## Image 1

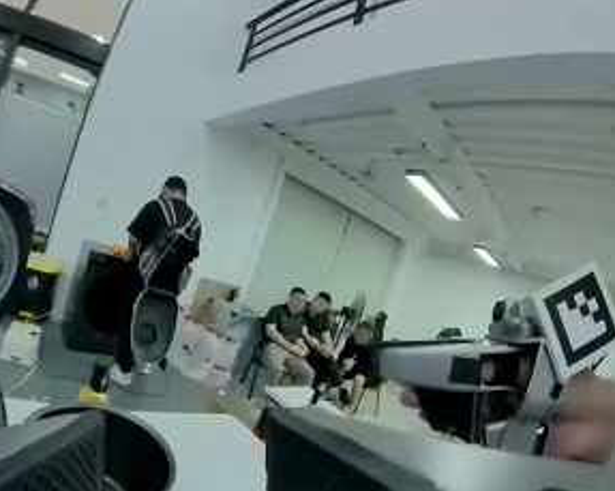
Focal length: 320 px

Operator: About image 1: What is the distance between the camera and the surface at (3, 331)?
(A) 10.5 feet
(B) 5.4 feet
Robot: B
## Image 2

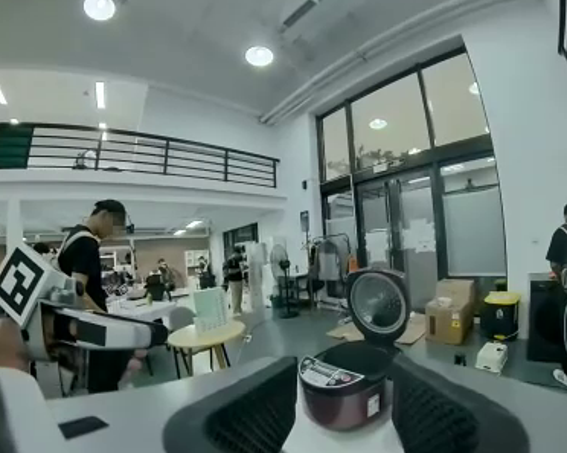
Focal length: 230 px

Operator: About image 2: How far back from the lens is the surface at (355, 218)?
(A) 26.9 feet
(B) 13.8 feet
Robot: B
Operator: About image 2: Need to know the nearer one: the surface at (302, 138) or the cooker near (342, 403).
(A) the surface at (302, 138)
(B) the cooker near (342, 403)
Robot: B
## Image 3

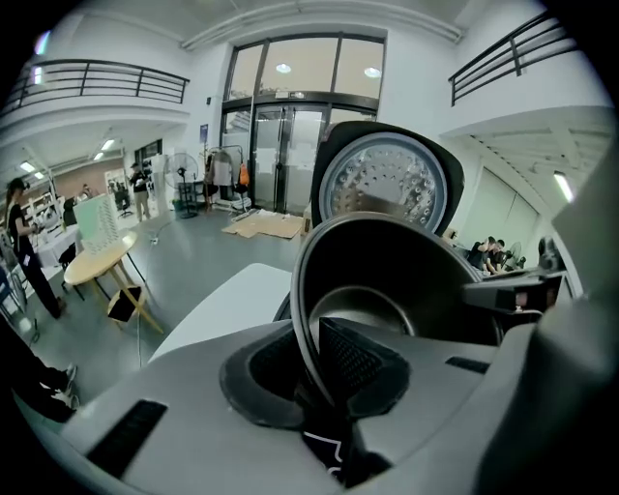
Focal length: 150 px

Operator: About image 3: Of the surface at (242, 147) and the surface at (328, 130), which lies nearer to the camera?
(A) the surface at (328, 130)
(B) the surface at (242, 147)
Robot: A
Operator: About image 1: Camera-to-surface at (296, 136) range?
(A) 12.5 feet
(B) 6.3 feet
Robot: A
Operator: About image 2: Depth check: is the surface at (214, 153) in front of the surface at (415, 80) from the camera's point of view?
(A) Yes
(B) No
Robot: B
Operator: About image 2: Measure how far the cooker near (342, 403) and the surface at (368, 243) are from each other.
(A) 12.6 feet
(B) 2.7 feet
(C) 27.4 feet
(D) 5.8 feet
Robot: A
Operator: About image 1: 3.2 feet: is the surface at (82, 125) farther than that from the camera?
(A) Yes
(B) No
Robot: A
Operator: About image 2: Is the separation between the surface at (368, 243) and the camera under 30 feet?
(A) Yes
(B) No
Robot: A
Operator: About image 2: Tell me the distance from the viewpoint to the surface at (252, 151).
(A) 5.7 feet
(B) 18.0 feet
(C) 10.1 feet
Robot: B
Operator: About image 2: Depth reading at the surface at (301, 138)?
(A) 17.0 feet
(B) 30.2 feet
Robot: A
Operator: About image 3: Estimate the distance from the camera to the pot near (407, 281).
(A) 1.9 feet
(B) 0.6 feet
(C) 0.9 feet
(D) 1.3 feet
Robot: B
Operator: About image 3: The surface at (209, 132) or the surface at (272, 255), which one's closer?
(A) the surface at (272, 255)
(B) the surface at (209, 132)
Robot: A
